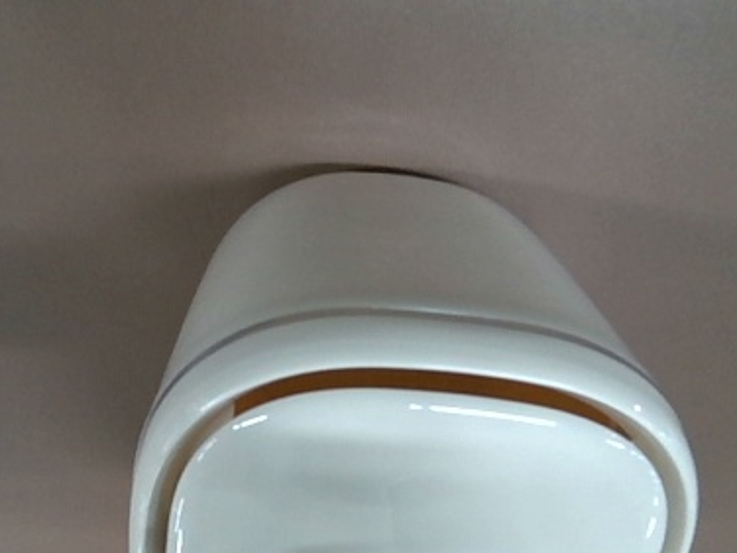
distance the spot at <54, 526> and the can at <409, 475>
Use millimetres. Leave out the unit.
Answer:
248
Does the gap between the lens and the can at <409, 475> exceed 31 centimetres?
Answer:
No.
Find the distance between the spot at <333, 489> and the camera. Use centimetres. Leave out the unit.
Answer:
15.8
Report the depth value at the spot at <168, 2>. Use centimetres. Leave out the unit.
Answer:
24.6
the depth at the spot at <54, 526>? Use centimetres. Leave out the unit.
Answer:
33.4
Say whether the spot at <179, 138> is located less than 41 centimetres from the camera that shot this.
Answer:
Yes.
